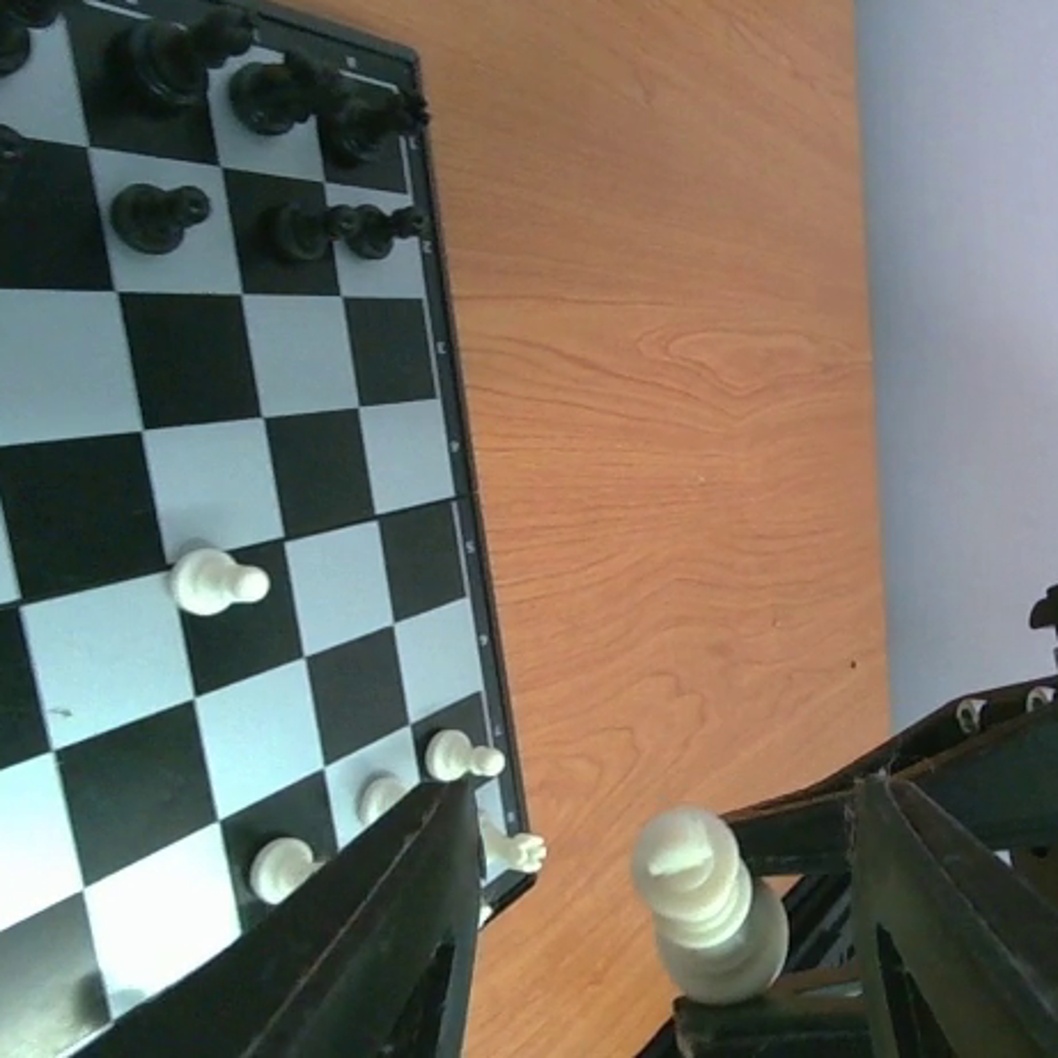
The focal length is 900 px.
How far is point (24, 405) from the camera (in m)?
0.18
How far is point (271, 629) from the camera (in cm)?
23.2
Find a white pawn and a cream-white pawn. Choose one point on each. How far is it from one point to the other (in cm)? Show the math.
White pawn: at (207, 581), depth ≈ 20.8 cm
Cream-white pawn: at (719, 919), depth ≈ 11.4 cm
Gap in the image plane ≈ 11.9 cm
Depth gap = 20.8 − 11.4 = 9.4 cm
Total distance = √(gap in the image plane² + depth gap²) = √(11.9² + 9.4²) = 15.2 cm
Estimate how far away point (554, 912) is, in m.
0.35
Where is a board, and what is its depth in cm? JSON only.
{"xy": [143, 409], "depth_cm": 20.5}
